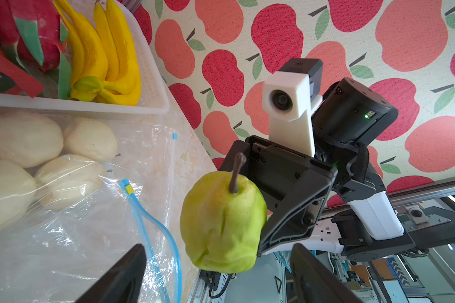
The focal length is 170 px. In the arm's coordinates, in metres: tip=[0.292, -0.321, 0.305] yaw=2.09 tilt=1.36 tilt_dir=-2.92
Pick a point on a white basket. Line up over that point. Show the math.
White basket: pixel (48, 104)
Going straight down, the gripper lands at: (36, 293)
Error right in the picture ~ -0.112 m, after correcting for the viewing angle (in raw pixels, the point is right of the landing spot)
Error up in the picture ~ 0.164 m
Picture right, in the arm's axes = (cos(yaw), sin(yaw)) = (cos(2.09), sin(2.09)) = (-0.496, 0.868)
Picture up, in the arm's axes = (-sin(yaw), cos(yaw)) = (-0.868, -0.496)
Move = error right * picture right + error up * picture up = -0.112 * (-0.496, 0.868) + 0.164 * (-0.868, -0.496) = (-0.087, -0.179) m
New position = tip + move = (0.292, -0.321) + (-0.087, -0.179) = (0.205, -0.500) m
Length of the move = sqrt((-0.087)**2 + (-0.179)**2) = 0.199 m
Lined up before moving (within 0.02 m)? 0.199 >= 0.02, so no
